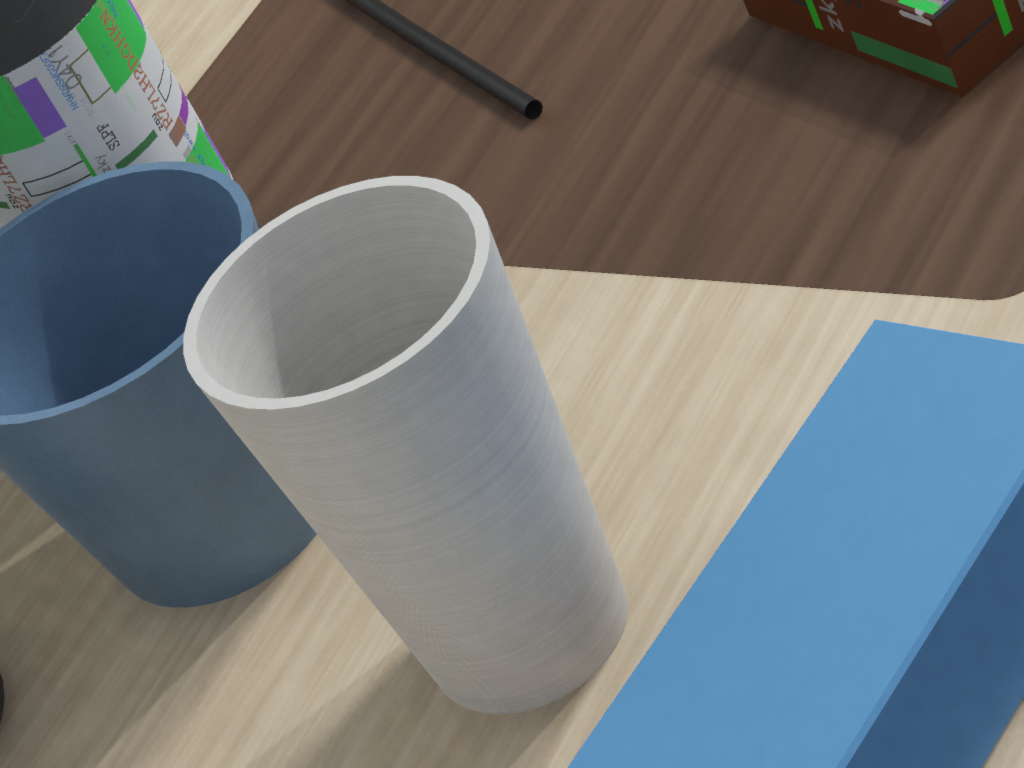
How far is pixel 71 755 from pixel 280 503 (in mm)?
79

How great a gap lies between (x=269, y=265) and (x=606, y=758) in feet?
0.441

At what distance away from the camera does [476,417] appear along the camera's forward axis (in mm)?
572

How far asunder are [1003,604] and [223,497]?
0.201 meters

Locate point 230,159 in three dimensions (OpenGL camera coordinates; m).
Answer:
(-0.085, 0.068, -0.842)

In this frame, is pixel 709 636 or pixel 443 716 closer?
pixel 709 636

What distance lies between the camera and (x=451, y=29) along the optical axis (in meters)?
0.847

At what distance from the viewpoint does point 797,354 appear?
0.681 m

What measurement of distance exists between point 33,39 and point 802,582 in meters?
0.248

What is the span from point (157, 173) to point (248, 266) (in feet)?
0.339

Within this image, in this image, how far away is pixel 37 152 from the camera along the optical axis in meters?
0.704

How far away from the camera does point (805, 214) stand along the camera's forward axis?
2.358 feet

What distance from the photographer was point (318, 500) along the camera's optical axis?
1.908 ft

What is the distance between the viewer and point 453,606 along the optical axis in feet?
1.975

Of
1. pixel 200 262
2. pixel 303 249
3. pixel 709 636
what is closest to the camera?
pixel 709 636

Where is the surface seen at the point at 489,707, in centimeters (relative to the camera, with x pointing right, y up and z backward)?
(-0.5, -7.3, -63.1)

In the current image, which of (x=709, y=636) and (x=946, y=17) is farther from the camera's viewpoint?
(x=946, y=17)

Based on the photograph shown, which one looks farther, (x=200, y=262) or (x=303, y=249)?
(x=200, y=262)

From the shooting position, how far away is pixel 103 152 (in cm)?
71.0

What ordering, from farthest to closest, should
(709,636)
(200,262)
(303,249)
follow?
(200,262) → (303,249) → (709,636)

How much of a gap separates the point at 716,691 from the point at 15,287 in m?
0.242

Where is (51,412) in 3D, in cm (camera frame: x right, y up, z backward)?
(-10.5, -0.7, -63.9)

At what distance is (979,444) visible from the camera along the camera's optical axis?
0.574 metres
